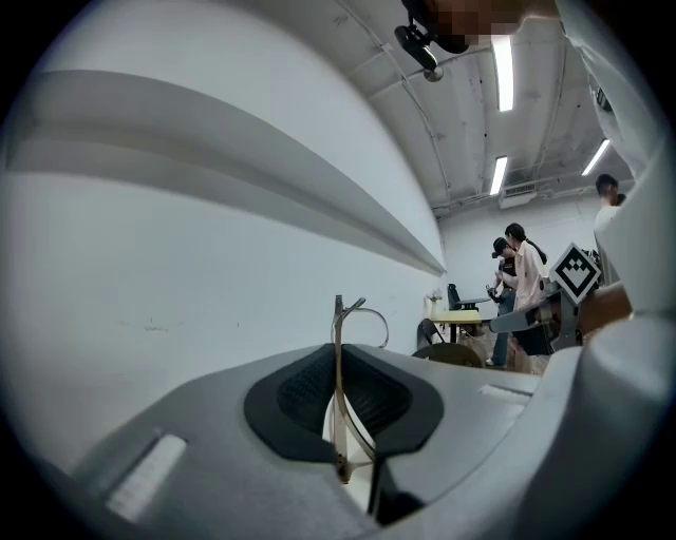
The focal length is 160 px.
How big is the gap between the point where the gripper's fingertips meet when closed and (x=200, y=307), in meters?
0.345

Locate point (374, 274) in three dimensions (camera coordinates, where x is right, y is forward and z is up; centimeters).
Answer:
(20.5, 86.9, -4.0)

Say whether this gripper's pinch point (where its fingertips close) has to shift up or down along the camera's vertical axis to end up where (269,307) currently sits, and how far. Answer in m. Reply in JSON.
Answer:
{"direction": "down", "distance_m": 0.054}

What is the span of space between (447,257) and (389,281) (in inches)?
165.35

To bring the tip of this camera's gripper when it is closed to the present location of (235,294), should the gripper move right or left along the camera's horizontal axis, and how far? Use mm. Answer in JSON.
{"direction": "left", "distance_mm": 252}

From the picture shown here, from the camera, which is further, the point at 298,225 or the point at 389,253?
the point at 389,253

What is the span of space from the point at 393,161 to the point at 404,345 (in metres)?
1.484

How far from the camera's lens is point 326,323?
1.784 feet

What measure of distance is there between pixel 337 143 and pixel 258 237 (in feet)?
1.410

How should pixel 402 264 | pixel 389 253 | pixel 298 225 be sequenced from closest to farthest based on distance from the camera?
1. pixel 298 225
2. pixel 389 253
3. pixel 402 264

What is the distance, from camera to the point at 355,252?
0.756 m

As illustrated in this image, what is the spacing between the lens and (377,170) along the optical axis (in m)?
0.761

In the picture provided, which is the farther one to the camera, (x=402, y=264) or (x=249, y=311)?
(x=402, y=264)

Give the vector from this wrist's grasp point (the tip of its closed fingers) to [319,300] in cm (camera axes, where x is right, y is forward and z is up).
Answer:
(-7.0, 42.7, -5.9)

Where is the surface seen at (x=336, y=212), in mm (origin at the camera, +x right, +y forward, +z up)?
(-5, 691, 247)

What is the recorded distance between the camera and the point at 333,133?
482 millimetres

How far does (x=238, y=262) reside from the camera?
35.5cm

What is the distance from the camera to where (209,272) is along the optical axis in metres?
0.301

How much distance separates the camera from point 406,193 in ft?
4.032

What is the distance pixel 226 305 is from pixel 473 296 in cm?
511.0

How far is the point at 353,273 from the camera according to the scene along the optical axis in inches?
28.14

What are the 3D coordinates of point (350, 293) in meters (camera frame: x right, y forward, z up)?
(0.054, 0.672, -0.113)

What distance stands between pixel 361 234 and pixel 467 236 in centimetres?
466.5

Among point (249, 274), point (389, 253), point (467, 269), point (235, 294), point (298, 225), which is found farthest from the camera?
point (467, 269)

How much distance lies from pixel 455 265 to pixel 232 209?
16.659 feet

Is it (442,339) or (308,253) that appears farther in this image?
(442,339)

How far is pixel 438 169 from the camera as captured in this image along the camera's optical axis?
2.342m
